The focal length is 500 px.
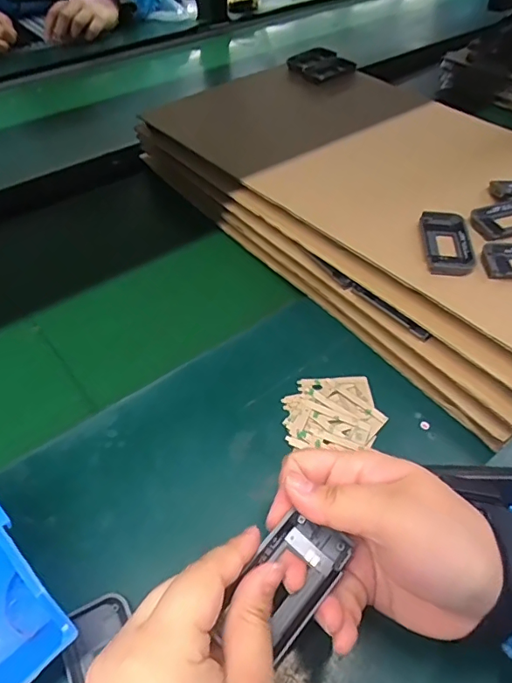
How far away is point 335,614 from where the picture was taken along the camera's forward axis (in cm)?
23.4

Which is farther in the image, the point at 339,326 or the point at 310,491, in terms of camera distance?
the point at 339,326

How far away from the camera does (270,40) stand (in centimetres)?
111.1

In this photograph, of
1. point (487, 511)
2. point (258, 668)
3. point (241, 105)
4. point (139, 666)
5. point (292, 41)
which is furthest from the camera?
point (292, 41)

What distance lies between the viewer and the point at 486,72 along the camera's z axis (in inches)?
28.06

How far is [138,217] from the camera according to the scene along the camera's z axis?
2.273 ft

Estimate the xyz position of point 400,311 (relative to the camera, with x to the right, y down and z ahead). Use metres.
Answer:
(0.114, -0.024, 0.393)

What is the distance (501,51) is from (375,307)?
0.599 m

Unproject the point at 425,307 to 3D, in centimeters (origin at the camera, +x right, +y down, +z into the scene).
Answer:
(13.1, -2.7, 38.4)

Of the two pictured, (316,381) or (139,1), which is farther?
(139,1)

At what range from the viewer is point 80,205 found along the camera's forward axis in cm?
69.2

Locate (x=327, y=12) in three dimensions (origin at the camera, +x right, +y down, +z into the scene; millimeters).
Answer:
(142, -657, 996)

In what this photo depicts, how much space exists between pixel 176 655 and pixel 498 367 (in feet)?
0.916

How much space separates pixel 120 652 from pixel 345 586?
0.118 metres

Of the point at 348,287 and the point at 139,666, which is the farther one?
the point at 348,287

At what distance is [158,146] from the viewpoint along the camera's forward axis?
0.564 m

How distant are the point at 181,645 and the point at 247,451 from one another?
17.4cm

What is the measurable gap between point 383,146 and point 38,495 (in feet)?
1.515

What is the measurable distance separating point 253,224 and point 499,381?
0.864 feet

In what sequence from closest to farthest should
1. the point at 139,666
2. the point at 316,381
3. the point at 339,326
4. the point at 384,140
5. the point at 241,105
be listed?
1. the point at 139,666
2. the point at 316,381
3. the point at 339,326
4. the point at 384,140
5. the point at 241,105

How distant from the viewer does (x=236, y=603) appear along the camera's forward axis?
223mm

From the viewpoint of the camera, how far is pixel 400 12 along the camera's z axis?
0.965 metres

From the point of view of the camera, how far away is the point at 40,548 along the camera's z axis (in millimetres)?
306
